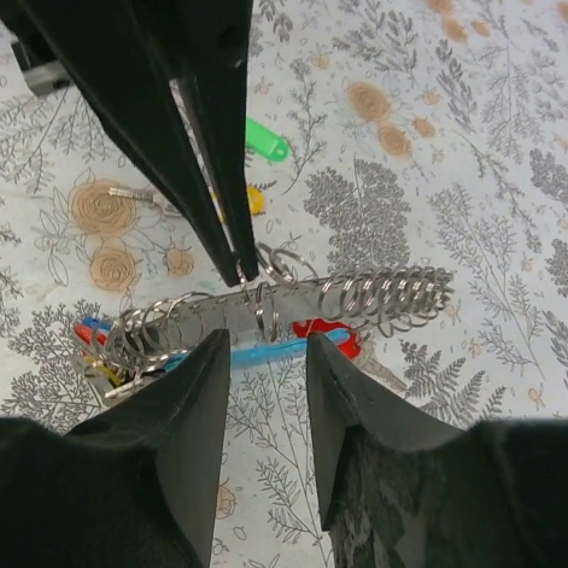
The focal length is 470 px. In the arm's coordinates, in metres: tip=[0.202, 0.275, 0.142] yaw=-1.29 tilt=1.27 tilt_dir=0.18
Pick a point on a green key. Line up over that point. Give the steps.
Green key: at (267, 142)
Where the gripper would land: (197, 401)
Error right in the picture ≈ 0.039 m
Error up in the picture ≈ 0.185 m
Picture right, in the arm's axes = (cos(yaw), sin(yaw)) = (cos(-1.29), sin(-1.29)) = (0.277, -0.961)
Picture up, in the arm's axes = (-sin(yaw), cos(yaw)) = (0.961, 0.277)
Move = error right × picture right + error up × picture up = 0.039 × (0.277, -0.961) + 0.185 × (0.961, 0.277) = (0.189, 0.014) m
Target = tip + move = (0.202, 0.275) + (0.189, 0.014) = (0.391, 0.289) m
Length of the move = √(0.189² + 0.014²) = 0.190 m
Already lined up (within 0.02 m)? 0.190 ≥ 0.02, so no
